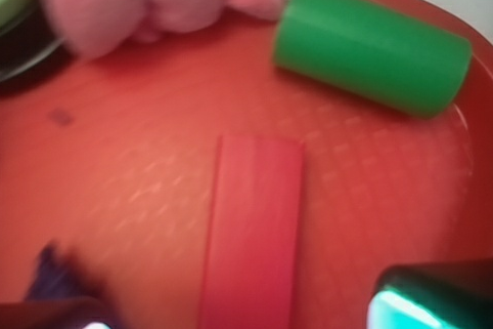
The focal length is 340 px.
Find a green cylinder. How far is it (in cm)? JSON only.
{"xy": [349, 42], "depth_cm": 10.8}
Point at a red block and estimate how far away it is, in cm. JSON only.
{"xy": [258, 180], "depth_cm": 11.3}
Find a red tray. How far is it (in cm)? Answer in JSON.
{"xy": [98, 165], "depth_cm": 12.7}
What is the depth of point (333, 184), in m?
0.126
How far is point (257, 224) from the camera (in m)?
0.111
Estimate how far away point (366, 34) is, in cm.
10.7
